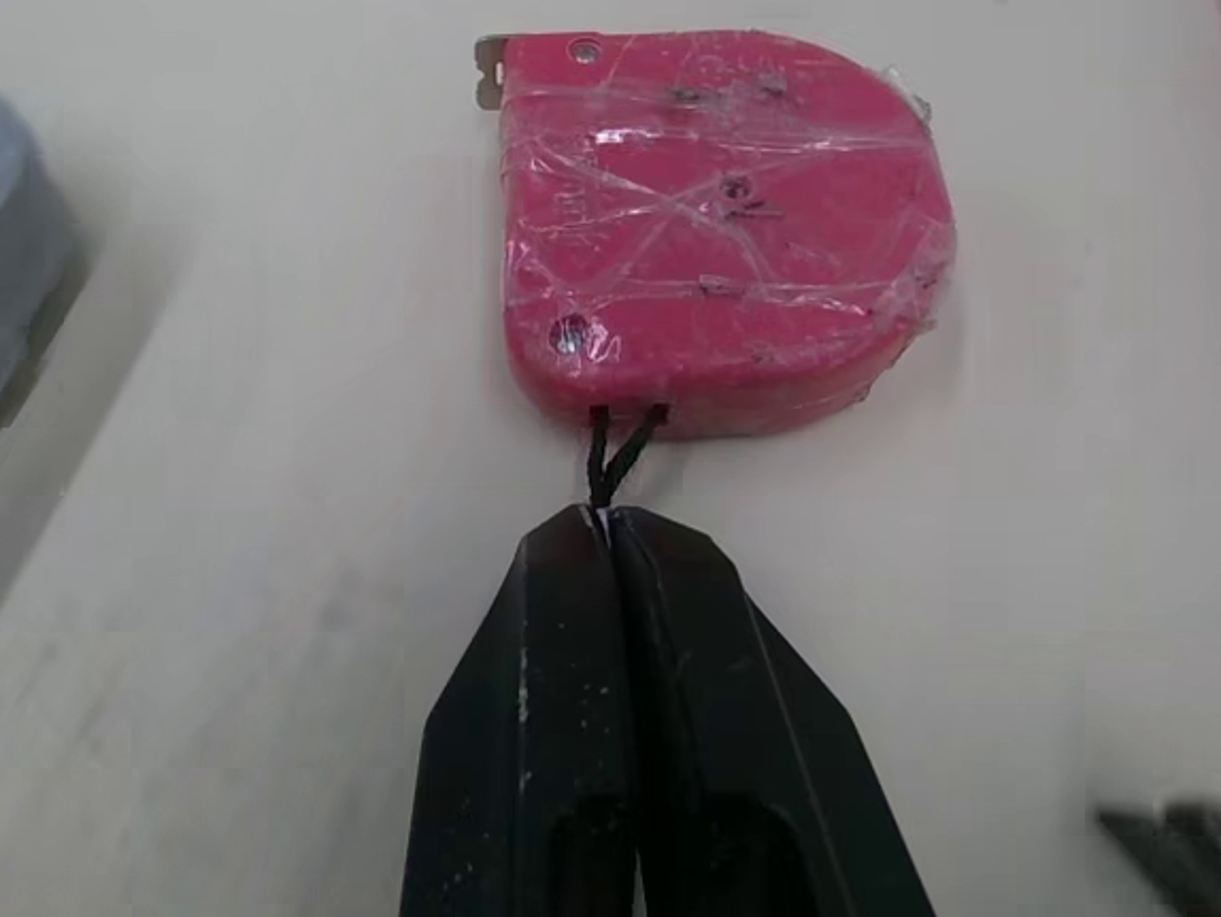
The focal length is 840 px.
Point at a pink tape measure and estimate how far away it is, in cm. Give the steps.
Location: (732, 228)
Edge pixels: (507, 236), (954, 230)
Span in the image = √((954 − 507)² + (236 − 230)²) = 447 px
Physical span ≈ 5.6 cm
Distance = focal length × physical span ÷ span in the image = 840 × 5.6 ÷ 447 = 10.5 cm
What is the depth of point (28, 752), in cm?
9.6
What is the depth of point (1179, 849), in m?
0.084
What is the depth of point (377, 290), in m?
0.121
